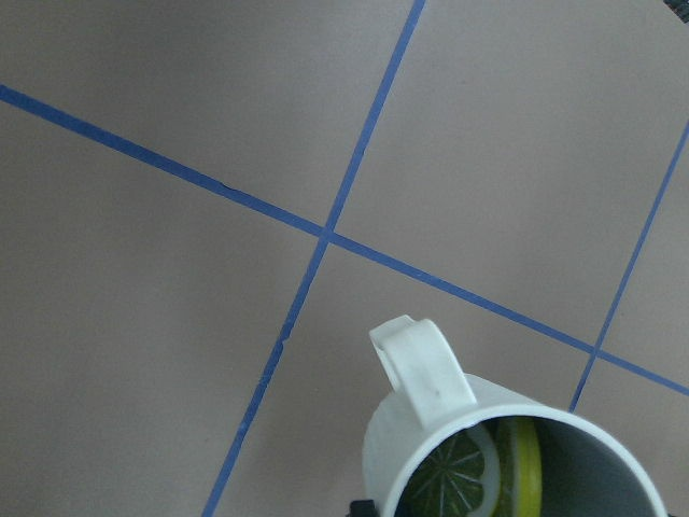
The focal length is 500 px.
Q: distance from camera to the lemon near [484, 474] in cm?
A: Around 20.1 cm.
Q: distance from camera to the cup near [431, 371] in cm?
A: Around 17.4 cm.
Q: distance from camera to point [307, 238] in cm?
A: Around 44.1 cm.
